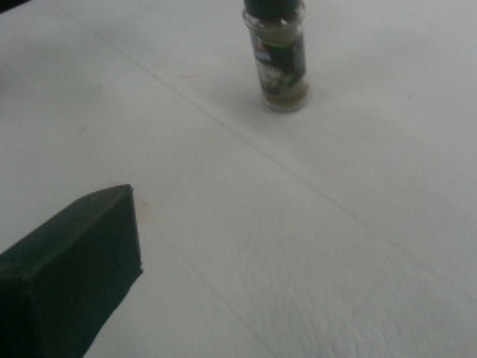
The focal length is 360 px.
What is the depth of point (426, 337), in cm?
18.5
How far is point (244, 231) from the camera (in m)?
0.233
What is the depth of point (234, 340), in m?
0.194
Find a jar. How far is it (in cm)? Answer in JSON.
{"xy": [277, 55], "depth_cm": 24.7}
